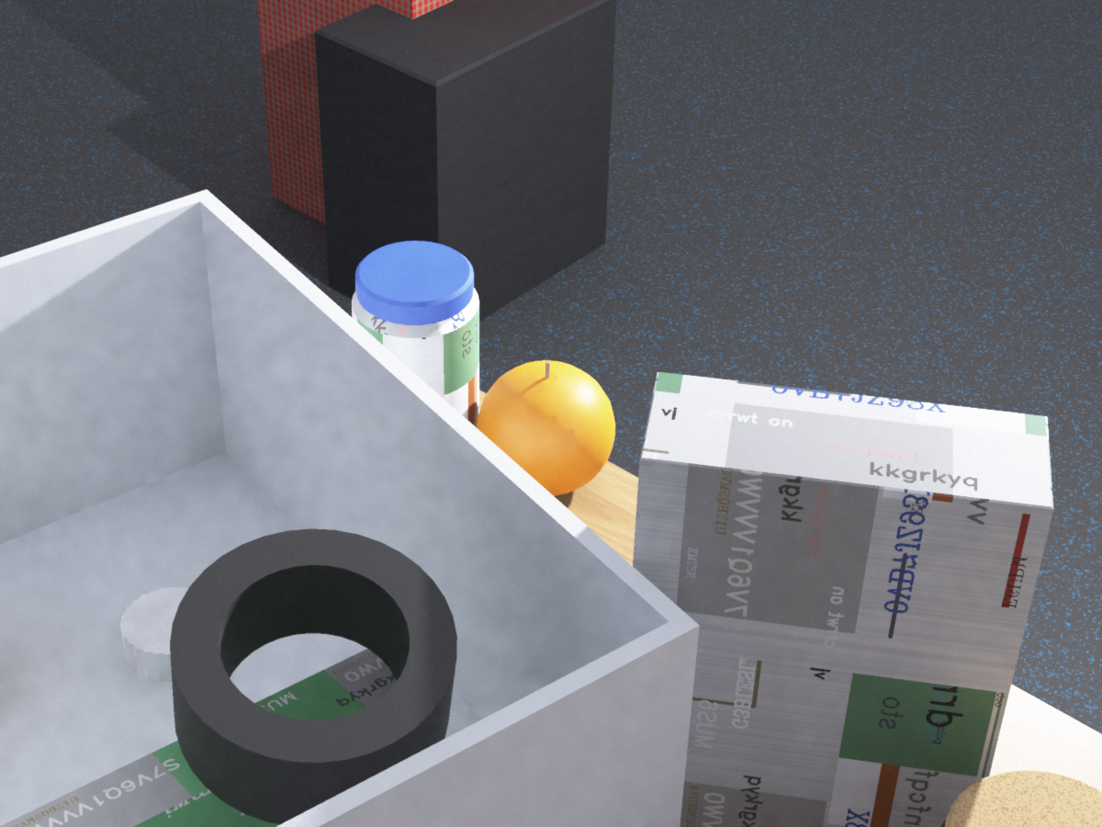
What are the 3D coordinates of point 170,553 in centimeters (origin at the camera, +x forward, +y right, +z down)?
(102.5, -20.4, 7.5)

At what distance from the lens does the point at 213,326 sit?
3.413 feet

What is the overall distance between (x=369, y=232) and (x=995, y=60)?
1.189 meters

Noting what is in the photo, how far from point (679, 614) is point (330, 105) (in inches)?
64.41

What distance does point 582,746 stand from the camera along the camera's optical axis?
0.744 m

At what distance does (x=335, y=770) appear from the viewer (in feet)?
2.412

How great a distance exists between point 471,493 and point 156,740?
206mm

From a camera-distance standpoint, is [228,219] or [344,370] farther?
[228,219]

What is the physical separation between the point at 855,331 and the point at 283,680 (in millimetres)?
1578

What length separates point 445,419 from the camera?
851mm

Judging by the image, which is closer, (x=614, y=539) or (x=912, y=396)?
(x=614, y=539)

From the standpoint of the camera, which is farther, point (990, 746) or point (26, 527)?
point (26, 527)

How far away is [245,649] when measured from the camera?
81.0 cm

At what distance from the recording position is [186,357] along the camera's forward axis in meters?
1.041

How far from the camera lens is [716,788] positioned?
33.66 inches

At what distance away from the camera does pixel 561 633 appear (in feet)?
2.728

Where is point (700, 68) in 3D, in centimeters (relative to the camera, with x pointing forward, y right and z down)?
(297.9, 23.3, -53.7)
